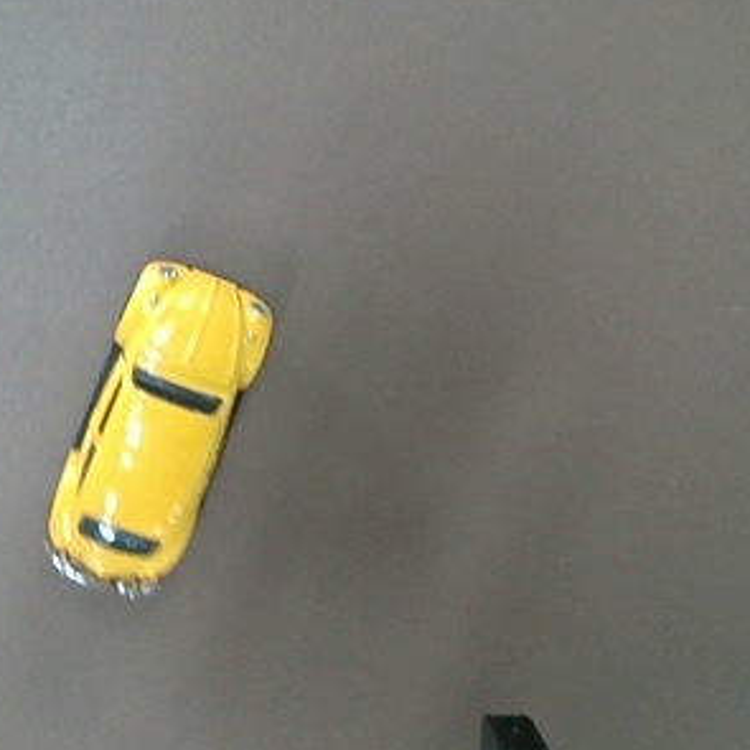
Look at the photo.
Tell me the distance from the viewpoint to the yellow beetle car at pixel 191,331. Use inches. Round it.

Around 12 in.

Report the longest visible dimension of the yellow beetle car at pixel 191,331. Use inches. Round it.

Around 4 in.

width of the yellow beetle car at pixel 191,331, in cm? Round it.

Around 4 cm.

